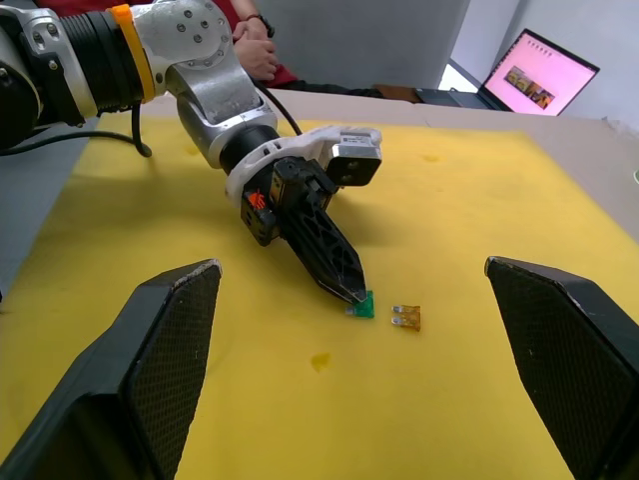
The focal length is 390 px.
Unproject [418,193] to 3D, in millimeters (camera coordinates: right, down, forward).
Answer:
(92, -40, 364)

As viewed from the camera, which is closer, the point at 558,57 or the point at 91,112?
the point at 91,112

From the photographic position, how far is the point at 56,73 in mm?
233

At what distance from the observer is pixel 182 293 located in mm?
77

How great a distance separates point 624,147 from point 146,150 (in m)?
0.65

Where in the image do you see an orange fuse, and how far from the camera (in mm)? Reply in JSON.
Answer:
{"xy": [405, 317], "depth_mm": 254}

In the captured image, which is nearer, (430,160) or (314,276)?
(314,276)

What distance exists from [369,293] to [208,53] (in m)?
0.20

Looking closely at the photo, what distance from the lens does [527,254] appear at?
0.32 m

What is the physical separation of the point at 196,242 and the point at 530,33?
126.7 cm

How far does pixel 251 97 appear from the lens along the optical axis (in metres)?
0.28

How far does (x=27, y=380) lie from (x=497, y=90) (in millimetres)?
1344

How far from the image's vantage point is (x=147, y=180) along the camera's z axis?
321mm

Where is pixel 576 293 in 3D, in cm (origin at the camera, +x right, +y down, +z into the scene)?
(4.7, 1.0, 7.2)

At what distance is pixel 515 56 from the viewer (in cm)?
117.4

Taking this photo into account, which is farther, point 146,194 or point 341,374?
point 146,194

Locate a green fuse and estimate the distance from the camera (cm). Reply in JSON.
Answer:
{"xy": [363, 305], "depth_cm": 25.2}

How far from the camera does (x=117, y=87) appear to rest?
25.7cm

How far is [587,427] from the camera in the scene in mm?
66
